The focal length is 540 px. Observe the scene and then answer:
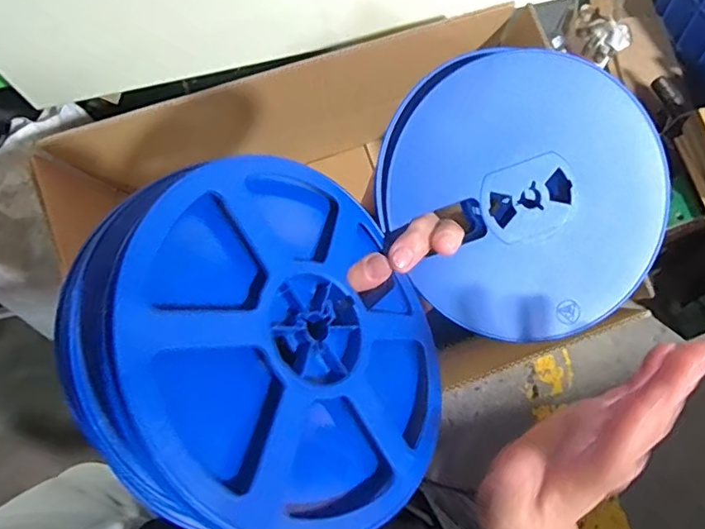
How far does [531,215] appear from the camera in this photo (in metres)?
0.319

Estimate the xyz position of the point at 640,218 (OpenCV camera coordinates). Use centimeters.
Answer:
(17.8, -2.8, 31.7)

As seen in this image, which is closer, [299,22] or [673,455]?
[299,22]

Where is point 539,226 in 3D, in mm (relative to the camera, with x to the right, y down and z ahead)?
(115, -23, 320)

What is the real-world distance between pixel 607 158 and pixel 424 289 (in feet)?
0.453

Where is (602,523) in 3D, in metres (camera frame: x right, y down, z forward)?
(0.604, 0.624, 1.289)

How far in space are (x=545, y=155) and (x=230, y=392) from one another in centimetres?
22.2

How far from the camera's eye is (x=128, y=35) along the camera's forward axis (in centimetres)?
73.1

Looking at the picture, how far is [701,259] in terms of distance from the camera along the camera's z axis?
143.1 cm

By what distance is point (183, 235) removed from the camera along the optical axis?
23.0 cm

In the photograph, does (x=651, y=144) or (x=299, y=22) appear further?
(x=299, y=22)

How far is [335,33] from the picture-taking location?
2.535 feet

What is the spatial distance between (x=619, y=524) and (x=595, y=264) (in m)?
1.241

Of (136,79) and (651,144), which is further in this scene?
(136,79)

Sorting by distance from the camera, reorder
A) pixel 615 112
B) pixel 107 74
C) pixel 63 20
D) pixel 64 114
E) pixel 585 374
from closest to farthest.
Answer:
pixel 615 112 < pixel 63 20 < pixel 107 74 < pixel 64 114 < pixel 585 374

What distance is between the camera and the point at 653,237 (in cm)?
31.7

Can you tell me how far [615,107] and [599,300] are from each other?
118mm

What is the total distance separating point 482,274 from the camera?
32.4 centimetres

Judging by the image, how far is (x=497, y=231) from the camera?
32.0 cm

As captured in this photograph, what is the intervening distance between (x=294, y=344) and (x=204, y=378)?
0.045m

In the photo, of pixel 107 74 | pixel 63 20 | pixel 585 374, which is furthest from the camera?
pixel 585 374

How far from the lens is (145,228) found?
21.3 cm

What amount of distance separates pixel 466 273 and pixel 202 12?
591mm
